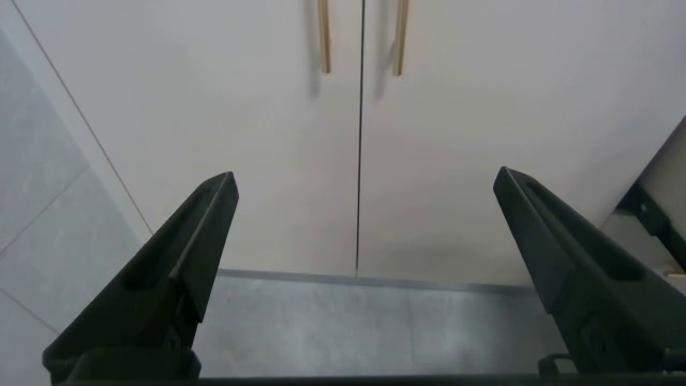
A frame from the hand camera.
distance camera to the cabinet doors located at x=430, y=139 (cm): 45.6
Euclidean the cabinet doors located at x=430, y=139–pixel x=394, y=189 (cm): 9.6
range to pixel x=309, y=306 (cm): 74.4
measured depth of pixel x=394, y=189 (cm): 51.9
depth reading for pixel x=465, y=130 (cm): 44.4
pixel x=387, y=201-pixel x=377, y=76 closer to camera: pixel x=377, y=76
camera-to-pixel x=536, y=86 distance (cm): 39.9
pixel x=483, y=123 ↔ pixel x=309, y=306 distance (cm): 50.9
